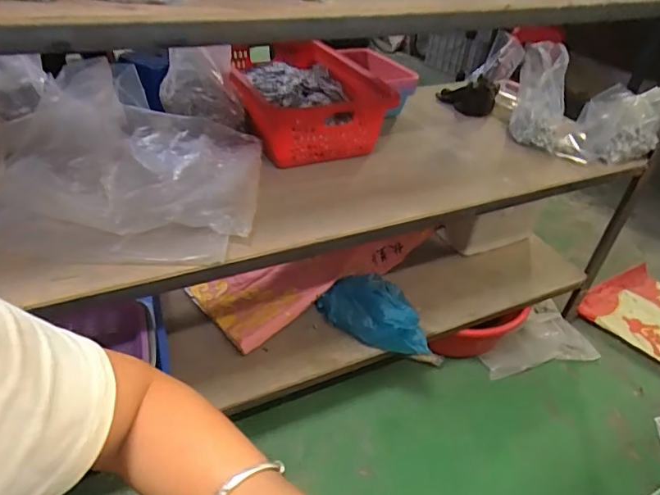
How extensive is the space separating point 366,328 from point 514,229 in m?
0.578

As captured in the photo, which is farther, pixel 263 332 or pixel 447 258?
pixel 447 258

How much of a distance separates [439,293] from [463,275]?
10.2 cm

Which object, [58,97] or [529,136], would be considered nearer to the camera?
[58,97]

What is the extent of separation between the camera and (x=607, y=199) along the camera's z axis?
223.1 centimetres

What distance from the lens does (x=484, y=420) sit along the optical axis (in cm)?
123.4

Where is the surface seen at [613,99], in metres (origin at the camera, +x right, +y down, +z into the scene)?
(0.658, -0.344, 1.154)

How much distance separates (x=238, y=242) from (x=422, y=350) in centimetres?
55.3

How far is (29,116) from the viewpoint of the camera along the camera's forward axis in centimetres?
83.2

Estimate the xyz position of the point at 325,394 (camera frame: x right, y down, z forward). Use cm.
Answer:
(-1.4, 39.0, 127.6)

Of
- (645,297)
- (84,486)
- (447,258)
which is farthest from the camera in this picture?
(645,297)

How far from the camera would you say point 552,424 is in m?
1.248

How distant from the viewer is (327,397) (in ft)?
4.164

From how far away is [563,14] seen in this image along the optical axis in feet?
2.344

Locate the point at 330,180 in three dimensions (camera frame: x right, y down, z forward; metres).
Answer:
(0.001, -0.140, 1.013)

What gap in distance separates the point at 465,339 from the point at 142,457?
111.0cm

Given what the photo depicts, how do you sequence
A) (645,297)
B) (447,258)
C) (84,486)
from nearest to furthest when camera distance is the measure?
(84,486)
(447,258)
(645,297)

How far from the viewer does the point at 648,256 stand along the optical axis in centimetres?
189.6

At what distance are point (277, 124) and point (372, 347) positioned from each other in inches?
21.89

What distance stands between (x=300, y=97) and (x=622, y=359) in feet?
3.890

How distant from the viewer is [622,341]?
150.4 centimetres

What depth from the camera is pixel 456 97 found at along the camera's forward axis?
1323 mm
